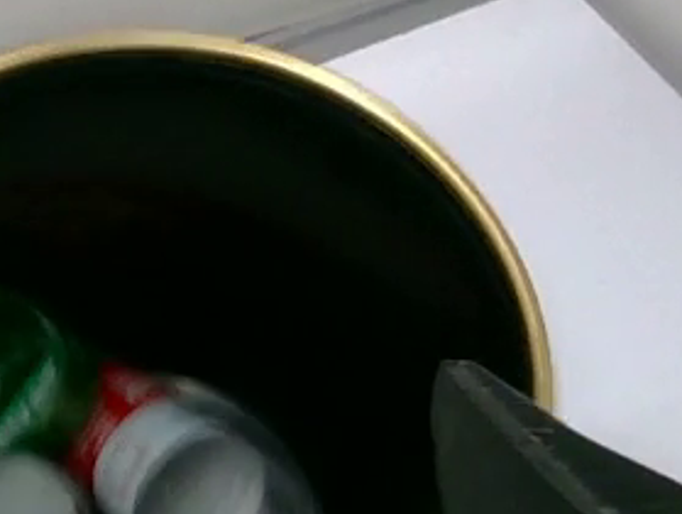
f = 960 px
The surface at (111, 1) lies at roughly 58cm from the camera.
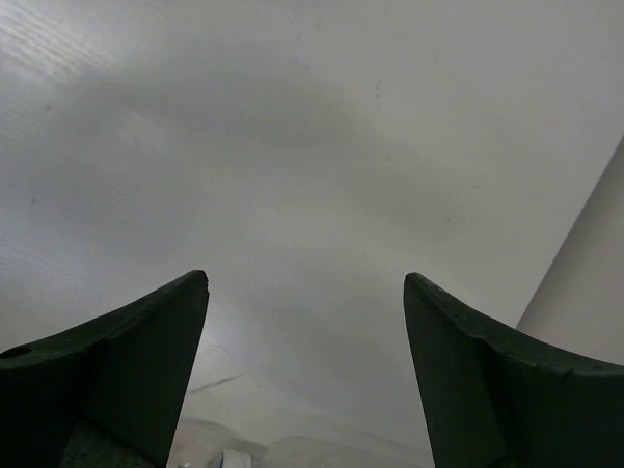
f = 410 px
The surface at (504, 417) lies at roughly 7cm from the camera.
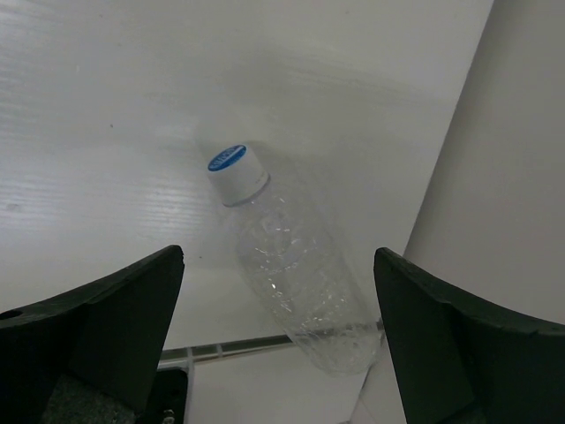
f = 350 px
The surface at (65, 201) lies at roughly 20cm from the camera.
